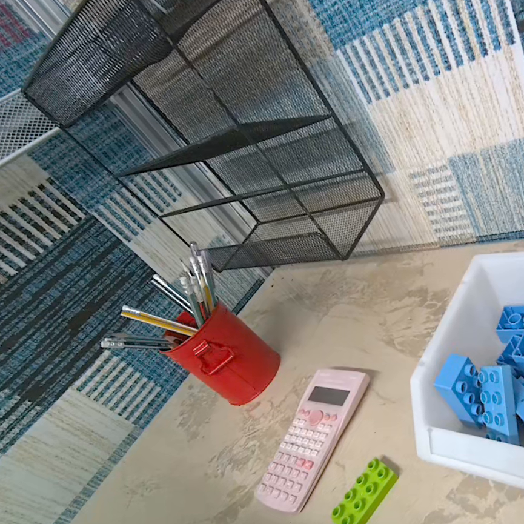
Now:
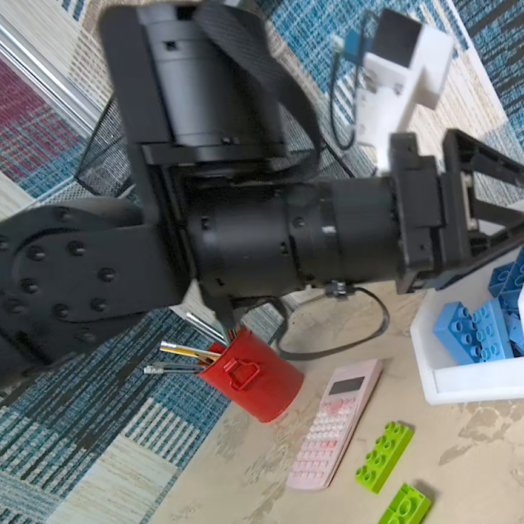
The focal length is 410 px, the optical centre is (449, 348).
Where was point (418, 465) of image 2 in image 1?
[400, 519]
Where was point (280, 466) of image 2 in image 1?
[248, 466]
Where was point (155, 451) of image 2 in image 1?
[110, 407]
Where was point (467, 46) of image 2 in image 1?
[513, 41]
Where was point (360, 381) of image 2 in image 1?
[344, 395]
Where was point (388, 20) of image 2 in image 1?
moved
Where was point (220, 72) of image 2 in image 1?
moved
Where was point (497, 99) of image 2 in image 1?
out of view
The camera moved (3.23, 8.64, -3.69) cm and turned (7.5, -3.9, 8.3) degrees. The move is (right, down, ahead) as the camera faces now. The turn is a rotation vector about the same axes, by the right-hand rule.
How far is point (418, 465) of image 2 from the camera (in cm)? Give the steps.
In image 1: (400, 519)
Lens distortion: small, but non-square pixels can throw off triangulation
Depth by eye: about 36.8 cm
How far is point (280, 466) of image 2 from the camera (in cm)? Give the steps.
In image 1: (248, 466)
Lens distortion: small, but non-square pixels can throw off triangulation
Depth by eye: about 51.1 cm
